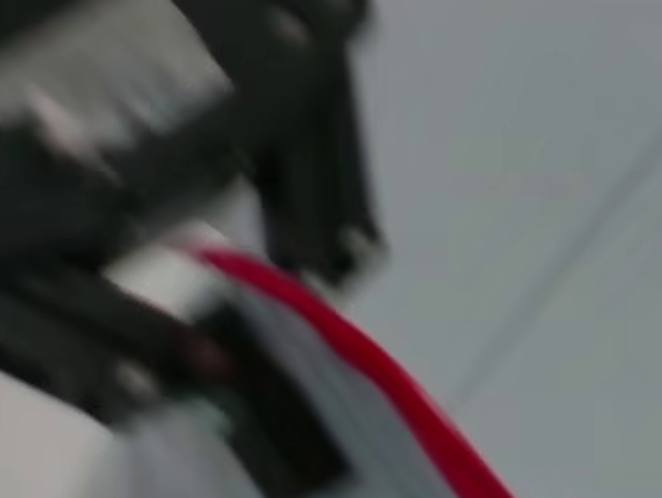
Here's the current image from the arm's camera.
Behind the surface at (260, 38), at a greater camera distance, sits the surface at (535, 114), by 0.50 metres.
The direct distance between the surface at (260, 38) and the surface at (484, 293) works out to 0.51 metres.
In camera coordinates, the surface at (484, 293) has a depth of 0.66 metres.
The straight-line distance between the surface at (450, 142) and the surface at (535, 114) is 0.05 metres.
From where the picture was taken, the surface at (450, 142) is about 0.69 metres away.
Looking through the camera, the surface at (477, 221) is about 0.67 metres away.
